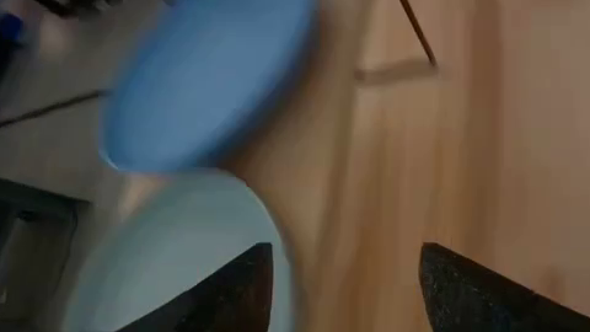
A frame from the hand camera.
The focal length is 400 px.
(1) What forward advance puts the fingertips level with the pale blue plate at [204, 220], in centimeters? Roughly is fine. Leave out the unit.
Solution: 14
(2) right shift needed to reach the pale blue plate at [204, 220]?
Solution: no
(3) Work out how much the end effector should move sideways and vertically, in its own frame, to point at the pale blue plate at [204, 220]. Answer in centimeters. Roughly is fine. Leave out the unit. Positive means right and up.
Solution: -8, -5
